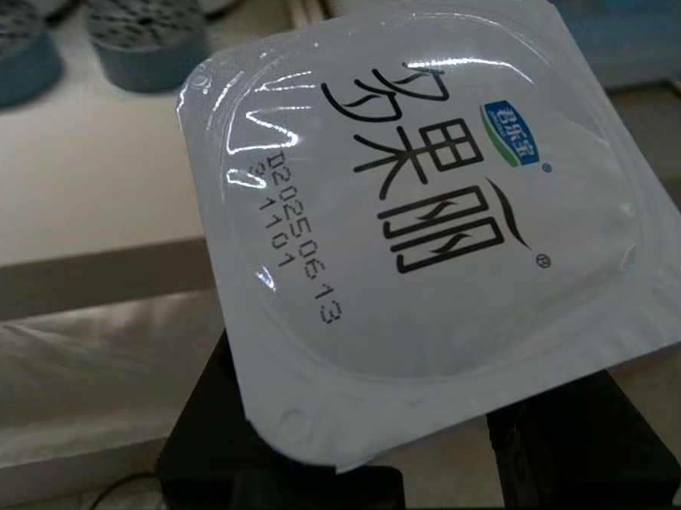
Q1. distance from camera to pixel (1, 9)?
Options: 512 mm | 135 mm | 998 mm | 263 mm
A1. 512 mm

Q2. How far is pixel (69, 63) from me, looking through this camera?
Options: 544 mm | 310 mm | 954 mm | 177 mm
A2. 544 mm

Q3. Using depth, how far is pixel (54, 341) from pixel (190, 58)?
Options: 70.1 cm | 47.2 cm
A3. 47.2 cm

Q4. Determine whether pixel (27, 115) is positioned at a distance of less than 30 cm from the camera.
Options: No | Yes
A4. No

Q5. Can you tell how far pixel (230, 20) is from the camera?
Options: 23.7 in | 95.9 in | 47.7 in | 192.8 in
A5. 23.7 in

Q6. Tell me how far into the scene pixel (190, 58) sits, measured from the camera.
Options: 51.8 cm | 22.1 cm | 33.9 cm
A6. 51.8 cm

